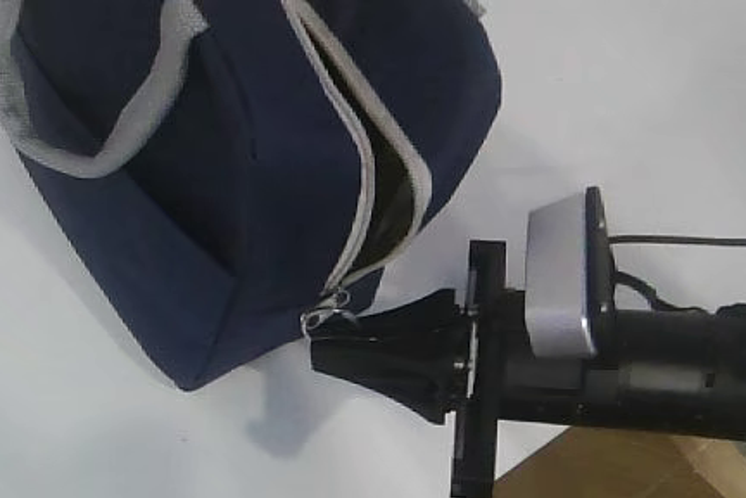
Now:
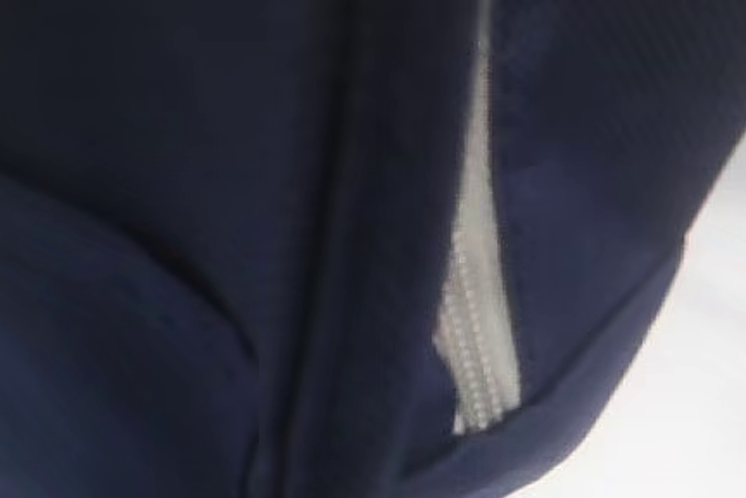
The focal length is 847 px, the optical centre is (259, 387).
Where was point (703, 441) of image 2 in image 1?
hidden
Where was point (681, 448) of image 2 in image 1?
hidden
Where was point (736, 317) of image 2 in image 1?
hidden
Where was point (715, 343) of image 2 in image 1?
hidden
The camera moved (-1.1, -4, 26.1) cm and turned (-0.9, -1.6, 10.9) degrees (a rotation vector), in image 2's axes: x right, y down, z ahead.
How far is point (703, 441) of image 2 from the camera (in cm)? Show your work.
Same point in image 1: hidden, so can't triangulate
Depth ≈ 26.7 cm
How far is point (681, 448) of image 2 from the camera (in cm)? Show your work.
Same point in image 1: hidden, so can't triangulate
Depth ≈ 26.5 cm
